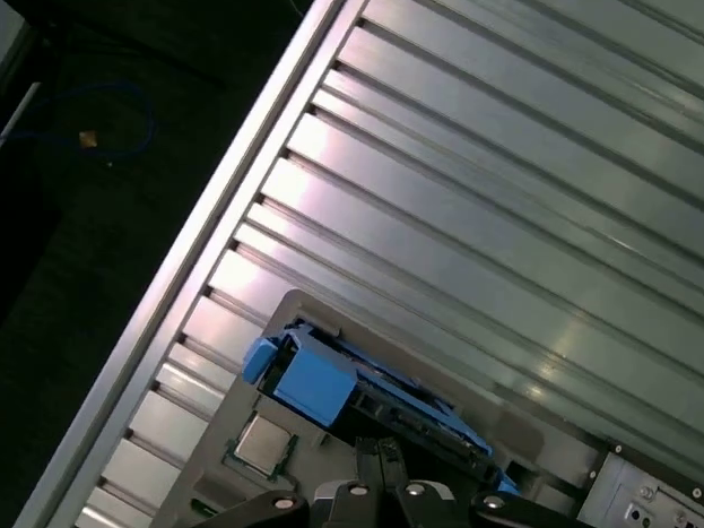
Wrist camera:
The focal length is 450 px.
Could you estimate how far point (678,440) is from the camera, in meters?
about 0.328 meters
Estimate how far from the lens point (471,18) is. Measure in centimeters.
about 34.5 centimeters
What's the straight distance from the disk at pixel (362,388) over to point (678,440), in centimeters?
about 29.4 centimeters
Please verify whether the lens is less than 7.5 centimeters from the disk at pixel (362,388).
nope
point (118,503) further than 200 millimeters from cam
yep
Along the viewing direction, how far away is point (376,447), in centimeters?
about 14.9 centimeters
